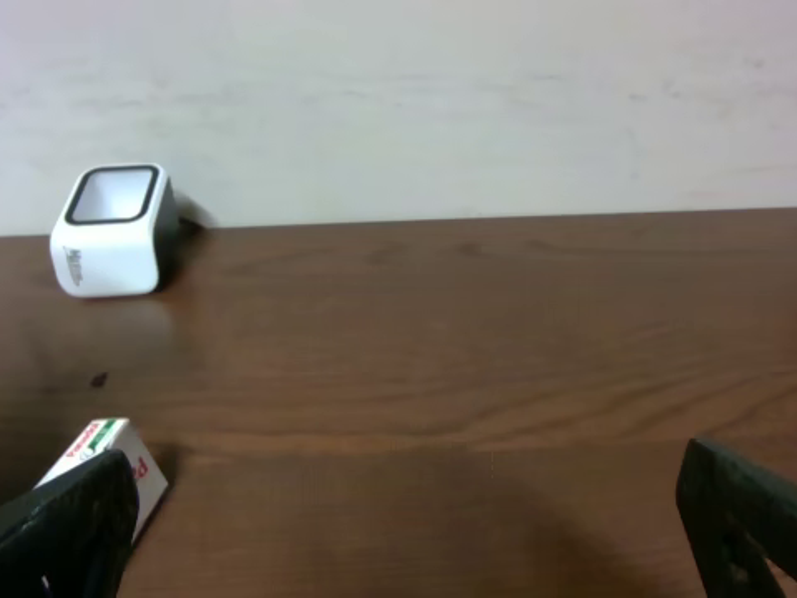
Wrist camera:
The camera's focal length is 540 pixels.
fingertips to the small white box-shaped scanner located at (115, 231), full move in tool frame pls Left by 0.244 meters, down by 0.069 meters, forward by 0.368 meters
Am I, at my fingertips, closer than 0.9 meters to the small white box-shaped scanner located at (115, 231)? Yep
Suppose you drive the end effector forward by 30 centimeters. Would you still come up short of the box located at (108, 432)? Nope
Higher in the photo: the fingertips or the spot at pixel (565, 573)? The fingertips
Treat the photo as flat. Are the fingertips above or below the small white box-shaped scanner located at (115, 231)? Below
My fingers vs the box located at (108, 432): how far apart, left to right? Left by 0.143 meters
